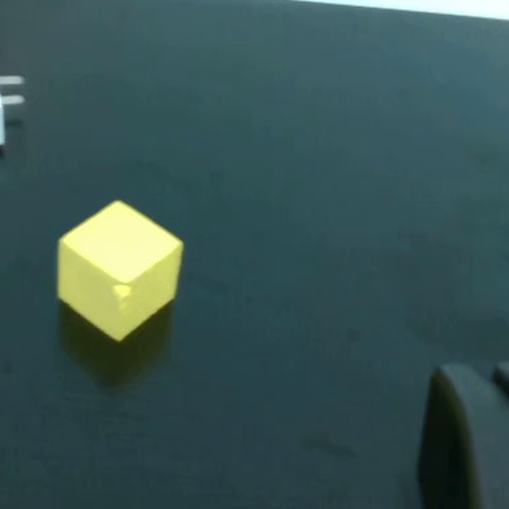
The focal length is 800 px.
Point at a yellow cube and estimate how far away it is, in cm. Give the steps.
Location: (118, 259)
Edges: (81, 315), (152, 222)
Span in the image = √((152 - 81)² + (315 - 222)²) = 117 px
Actual span ≈ 5.1 cm
Depth = focal length × actual span / span in the image = 800 × 5.1 / 117 = 34.9 cm
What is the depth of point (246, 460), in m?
0.312
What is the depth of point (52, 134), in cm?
45.2
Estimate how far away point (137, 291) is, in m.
0.336
